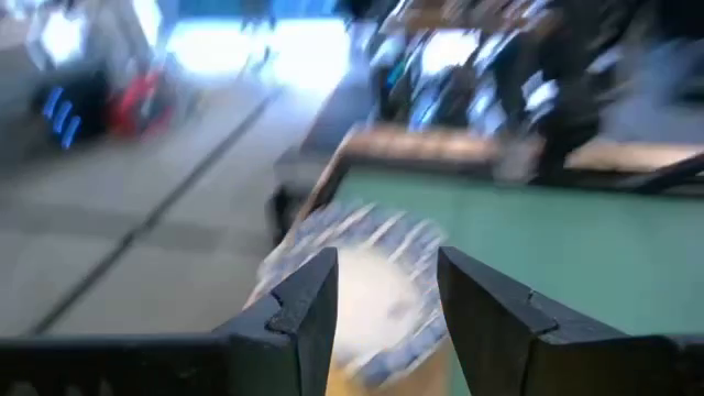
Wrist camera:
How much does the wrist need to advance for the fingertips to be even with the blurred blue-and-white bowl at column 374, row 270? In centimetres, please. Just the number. 22.4
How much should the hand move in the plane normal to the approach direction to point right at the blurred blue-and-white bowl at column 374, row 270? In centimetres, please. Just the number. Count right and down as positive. (0.9, 13.6)
